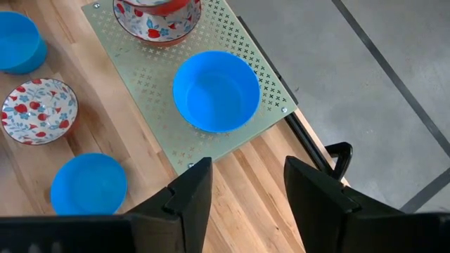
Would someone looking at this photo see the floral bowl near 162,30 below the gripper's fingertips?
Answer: no
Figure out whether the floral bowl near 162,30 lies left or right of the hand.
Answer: left
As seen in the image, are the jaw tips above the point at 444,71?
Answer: no
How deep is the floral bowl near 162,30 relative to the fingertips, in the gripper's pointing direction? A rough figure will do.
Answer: 9in
